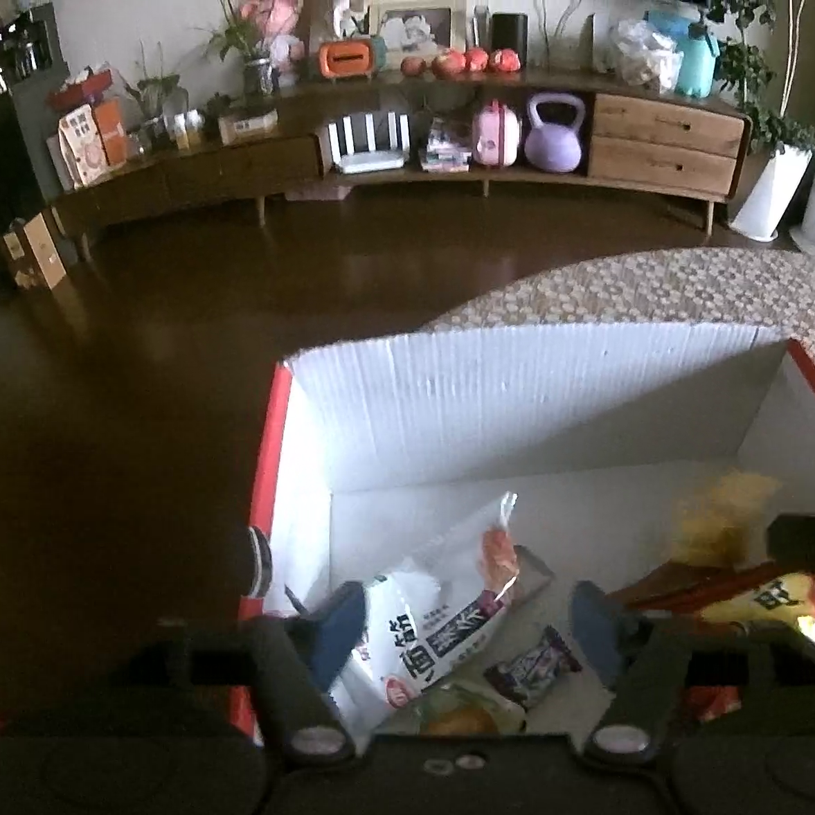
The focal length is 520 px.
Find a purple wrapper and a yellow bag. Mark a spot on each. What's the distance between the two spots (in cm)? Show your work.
Purple wrapper: pixel (532, 665), depth ≈ 24.2 cm
Yellow bag: pixel (719, 512), depth ≈ 22.3 cm
Gap in the image plane ≈ 11.5 cm
Depth gap = 24.2 - 22.3 = 1.9 cm
Straight-line distance = √(gap in the image plane² + depth gap²) = √(11.5² + 1.9²) = 11.7 cm
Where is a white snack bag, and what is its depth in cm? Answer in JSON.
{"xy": [435, 617], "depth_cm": 23.5}
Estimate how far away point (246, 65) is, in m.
1.166
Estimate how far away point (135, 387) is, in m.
1.155
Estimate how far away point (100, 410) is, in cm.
110.9
